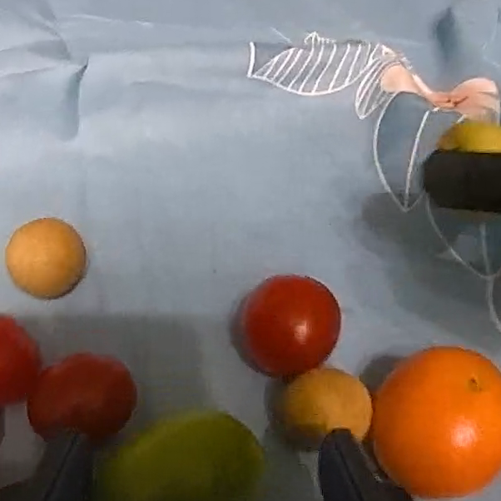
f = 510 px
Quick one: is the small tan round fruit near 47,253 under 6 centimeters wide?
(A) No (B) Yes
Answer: B
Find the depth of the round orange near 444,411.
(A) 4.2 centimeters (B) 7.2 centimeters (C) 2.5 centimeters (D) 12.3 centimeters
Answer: D
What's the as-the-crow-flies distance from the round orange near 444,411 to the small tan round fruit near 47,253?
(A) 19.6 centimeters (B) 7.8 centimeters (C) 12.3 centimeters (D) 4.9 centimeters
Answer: C
